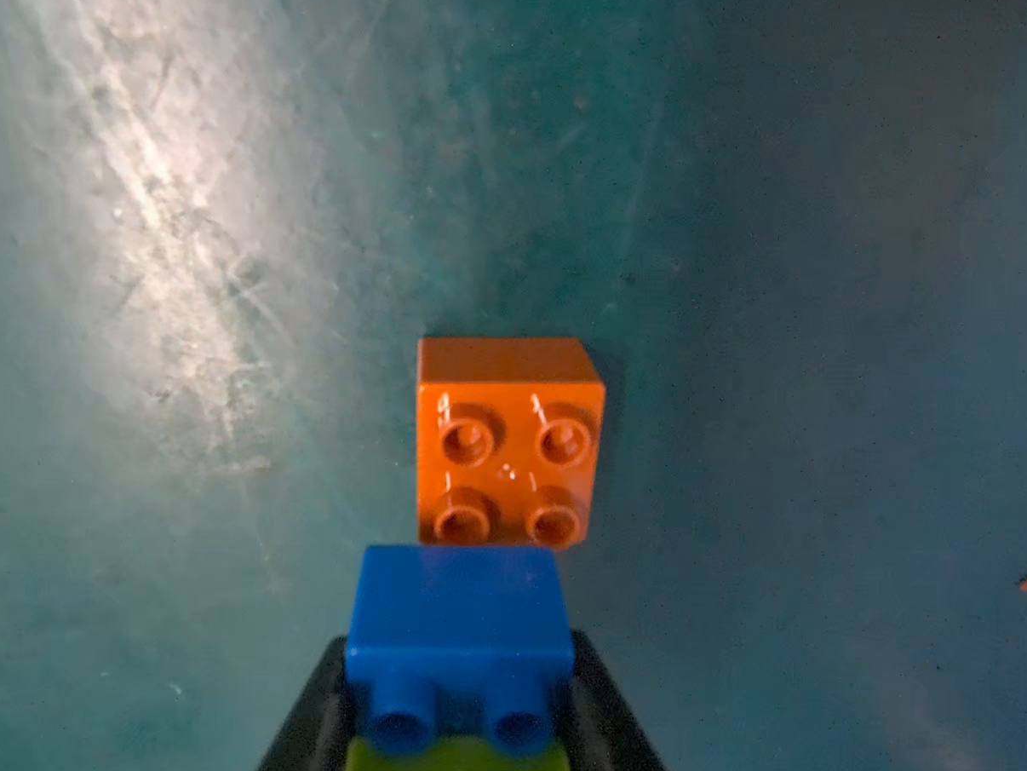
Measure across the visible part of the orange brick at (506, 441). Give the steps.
Actual span ≈ 3.0 cm
Edge pixels: (417, 437), (597, 446)
Apparent span = √((597 − 417)² + (446 − 437)²) = 180 px
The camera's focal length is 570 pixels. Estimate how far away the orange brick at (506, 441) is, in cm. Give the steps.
Depth = focal length × actual span / apparent span = 570 × 3.0 / 180 = 9.5 cm
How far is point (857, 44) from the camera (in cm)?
9.5
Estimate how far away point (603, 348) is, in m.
0.114
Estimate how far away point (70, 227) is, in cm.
10.2
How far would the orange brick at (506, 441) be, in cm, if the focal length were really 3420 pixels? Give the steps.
Depth = focal length × actual span / apparent span = 3420 × 3.0 / 180 = 57.0 cm
